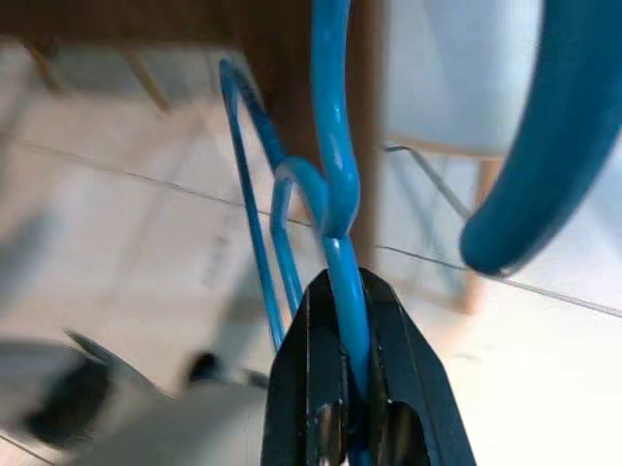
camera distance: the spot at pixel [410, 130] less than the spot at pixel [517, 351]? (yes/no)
yes
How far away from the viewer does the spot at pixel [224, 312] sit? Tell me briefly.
Maybe 0.780 meters.
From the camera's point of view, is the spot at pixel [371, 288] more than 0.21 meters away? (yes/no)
no
